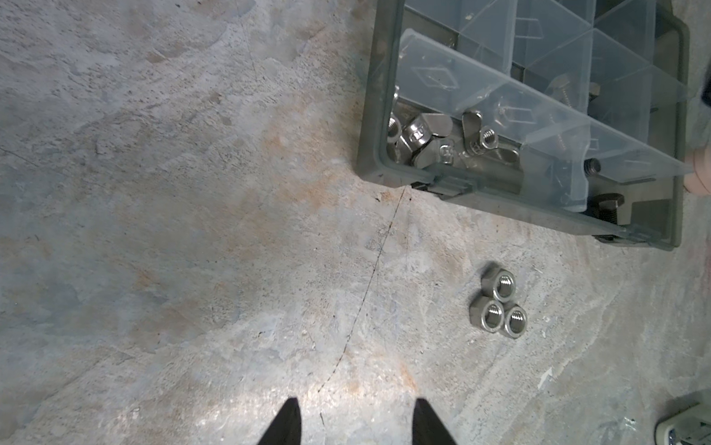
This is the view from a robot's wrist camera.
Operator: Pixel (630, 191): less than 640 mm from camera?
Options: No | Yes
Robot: Yes
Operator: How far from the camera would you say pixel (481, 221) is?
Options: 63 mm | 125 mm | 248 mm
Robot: 248 mm
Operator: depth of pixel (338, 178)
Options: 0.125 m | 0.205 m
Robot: 0.205 m
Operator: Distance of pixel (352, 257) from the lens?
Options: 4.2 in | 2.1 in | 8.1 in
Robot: 8.1 in
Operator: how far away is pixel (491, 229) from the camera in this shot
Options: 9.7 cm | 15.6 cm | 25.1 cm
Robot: 25.1 cm
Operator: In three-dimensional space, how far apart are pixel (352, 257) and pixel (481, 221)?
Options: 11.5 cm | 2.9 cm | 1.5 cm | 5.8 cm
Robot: 11.5 cm
